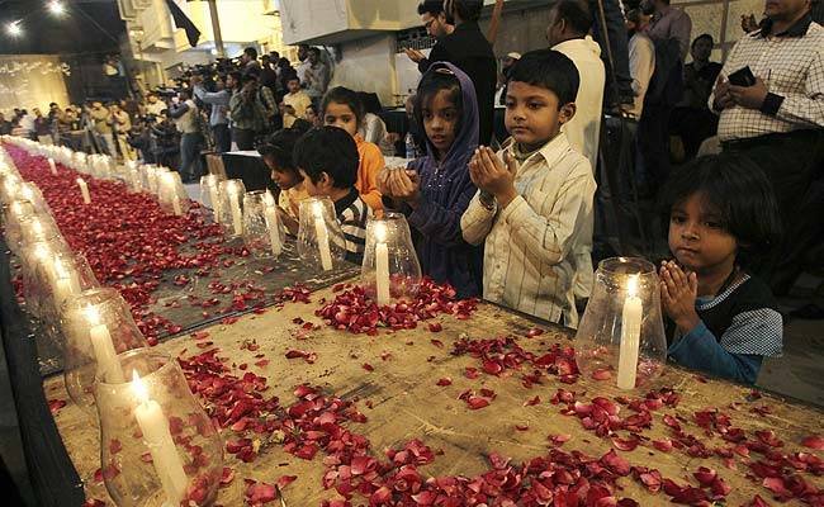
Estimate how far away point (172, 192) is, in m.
3.008
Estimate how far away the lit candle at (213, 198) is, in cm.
248.6
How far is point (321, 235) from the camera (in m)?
1.832
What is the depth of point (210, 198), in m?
2.535
